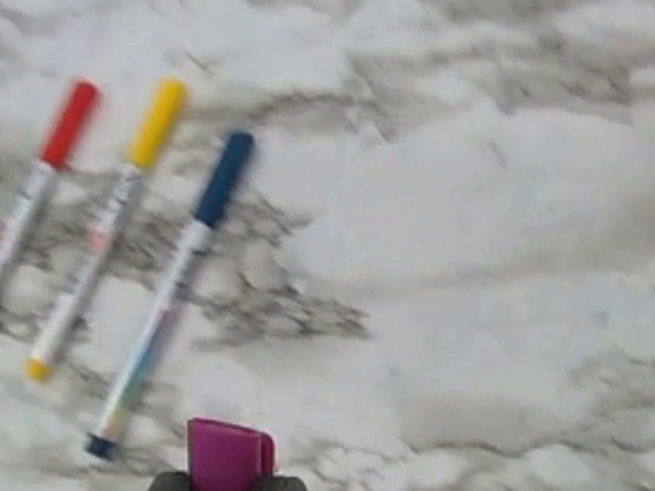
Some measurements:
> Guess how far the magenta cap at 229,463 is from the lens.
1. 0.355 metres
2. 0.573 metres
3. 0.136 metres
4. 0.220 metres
3.
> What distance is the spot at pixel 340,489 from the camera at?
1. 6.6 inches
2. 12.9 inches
2.
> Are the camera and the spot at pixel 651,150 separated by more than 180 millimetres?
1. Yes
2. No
1.
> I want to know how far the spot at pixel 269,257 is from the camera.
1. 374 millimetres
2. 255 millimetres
1.
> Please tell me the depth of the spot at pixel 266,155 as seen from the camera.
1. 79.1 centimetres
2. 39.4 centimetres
2.
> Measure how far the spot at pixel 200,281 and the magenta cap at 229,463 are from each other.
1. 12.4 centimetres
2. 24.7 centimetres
2.
